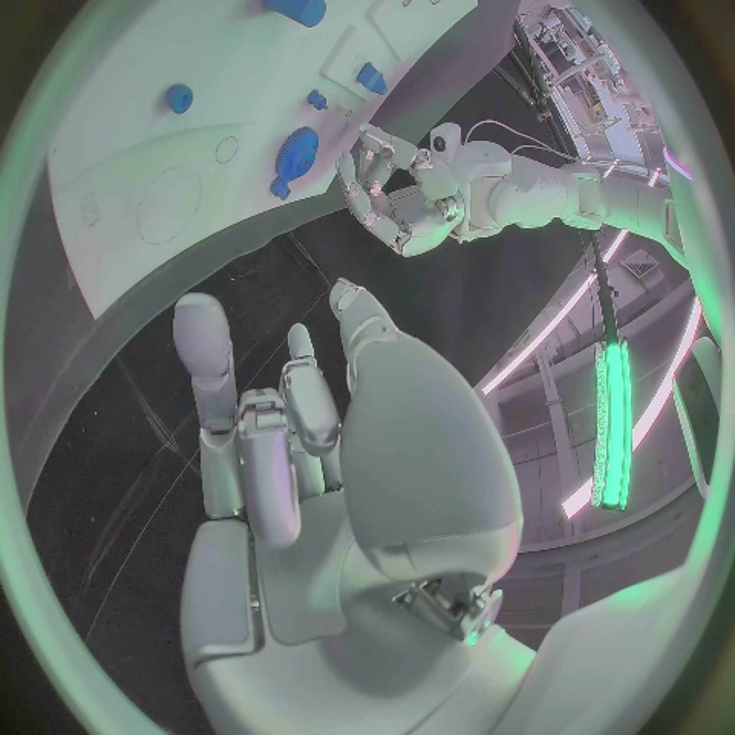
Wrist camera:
The nearer to the camera, of the point at x=354, y=253 and the point at x=300, y=161, is the point at x=300, y=161.
The camera is separated from the point at x=418, y=288 by 967 millimetres.
The distance from the camera to the point at x=533, y=282 comes out to 805 millimetres.
